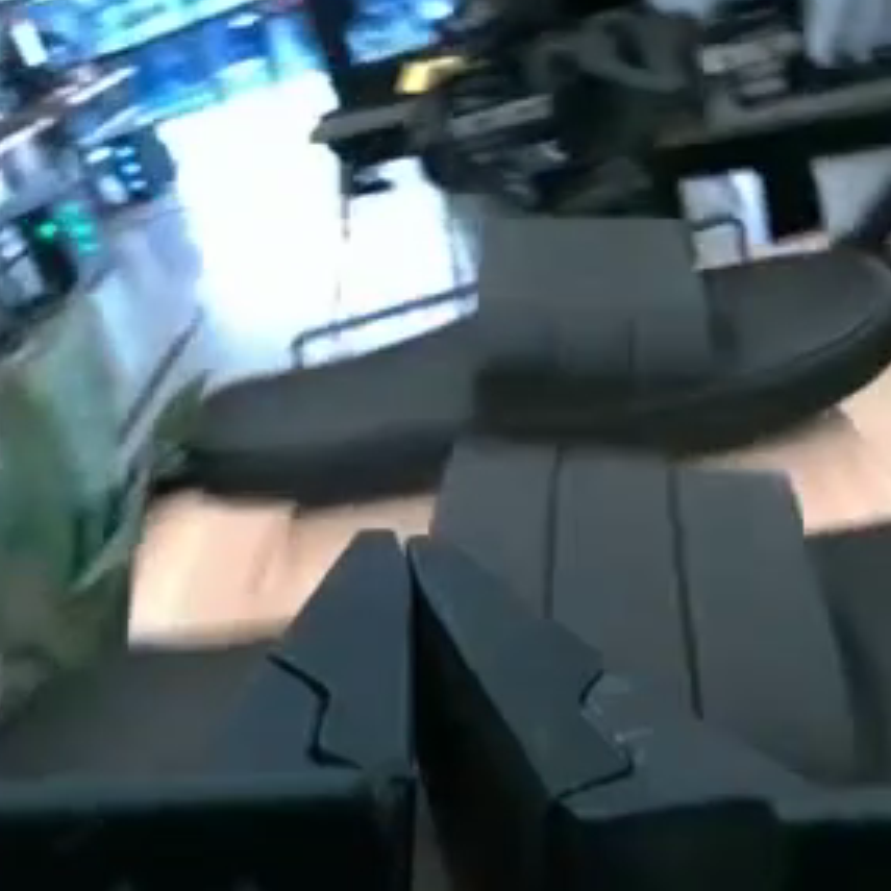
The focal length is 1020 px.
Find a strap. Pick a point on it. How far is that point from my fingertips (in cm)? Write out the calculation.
Where the fingertips would meet: pixel (405, 569), depth ~ 11.0 cm
Strap: pixel (592, 317), depth ~ 33.1 cm
Forward = object depth - fingertip depth = 33.1 - 11.0 = 22.1 cm
Right of the fingertips ~ 8.2 cm
Down from the fingertips ~ -4.3 cm
Distance = sqrt(forward**2 + right**2 + down**2) = sqrt(22.1**2 + 8.2**2 + (-4.3)**2) = 24.0 cm
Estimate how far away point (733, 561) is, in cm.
19.4
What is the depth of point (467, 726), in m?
0.080
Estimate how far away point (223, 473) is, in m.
0.386
